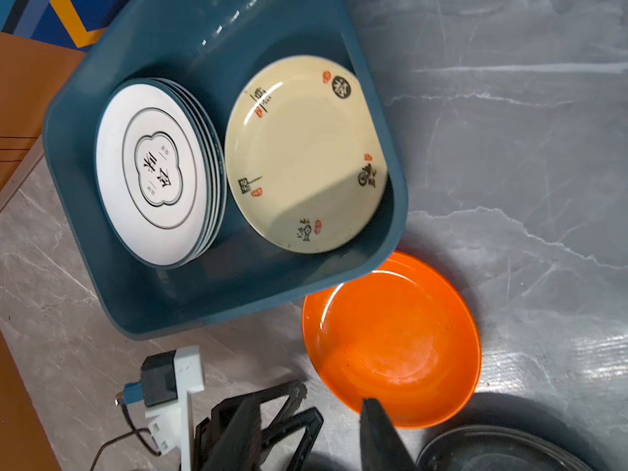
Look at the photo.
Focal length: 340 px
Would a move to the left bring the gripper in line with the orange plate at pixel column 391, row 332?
Nope
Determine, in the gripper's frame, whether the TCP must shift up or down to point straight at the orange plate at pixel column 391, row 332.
Move down.
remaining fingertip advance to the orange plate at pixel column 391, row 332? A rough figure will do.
Something like 16 cm.
